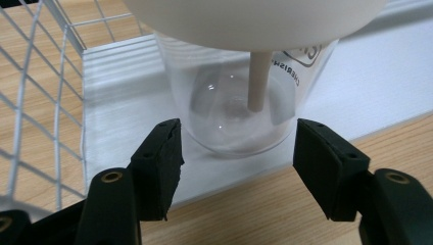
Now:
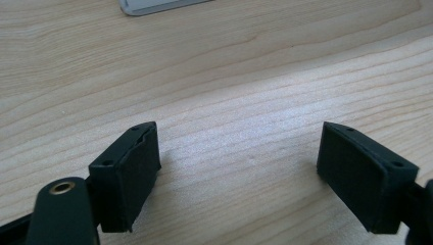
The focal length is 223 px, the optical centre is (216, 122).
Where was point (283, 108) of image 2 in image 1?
out of view
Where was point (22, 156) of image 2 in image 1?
out of view
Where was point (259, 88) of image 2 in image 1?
out of view
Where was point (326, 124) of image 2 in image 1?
on the gripper
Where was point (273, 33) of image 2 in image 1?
out of view
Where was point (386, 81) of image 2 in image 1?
out of view
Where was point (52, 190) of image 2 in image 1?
on the gripper
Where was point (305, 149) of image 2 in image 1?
moved
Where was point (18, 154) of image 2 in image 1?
out of view
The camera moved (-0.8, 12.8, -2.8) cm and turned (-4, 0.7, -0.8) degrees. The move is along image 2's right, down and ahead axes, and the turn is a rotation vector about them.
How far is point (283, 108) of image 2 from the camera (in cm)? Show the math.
Match in image 1: out of view, so can't triangulate
Estimated depth ~ 12.1 cm
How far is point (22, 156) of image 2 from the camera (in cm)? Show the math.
Match in image 1: out of view, so can't triangulate
Estimated depth ~ 10.8 cm
